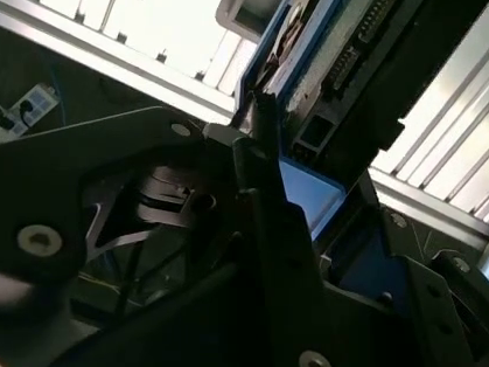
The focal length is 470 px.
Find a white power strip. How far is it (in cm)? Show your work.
Location: (42, 96)
Opposite edges: (14, 104), (33, 126)
Size in pixels = √((33 − 14)² + (126 − 104)²) = 29 px
Real size ≈ 7.8 cm
Distance from the camera = focal length × real size ÷ size in pixels = 470 × 7.8 ÷ 29 = 126.4 cm
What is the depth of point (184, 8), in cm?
42.0
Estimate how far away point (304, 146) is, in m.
0.120
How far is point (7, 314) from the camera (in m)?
0.062
